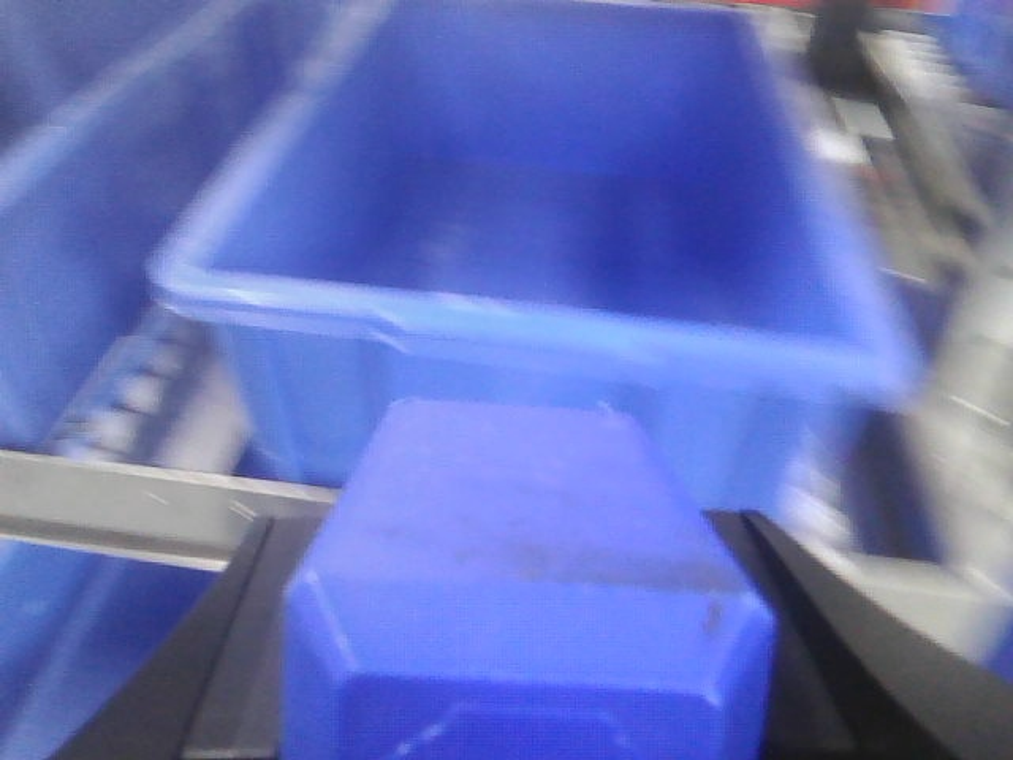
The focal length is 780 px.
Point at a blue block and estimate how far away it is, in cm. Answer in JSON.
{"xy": [523, 585], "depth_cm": 7.2}
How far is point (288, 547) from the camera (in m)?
0.100
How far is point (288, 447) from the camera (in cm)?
47.1
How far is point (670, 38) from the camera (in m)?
0.713
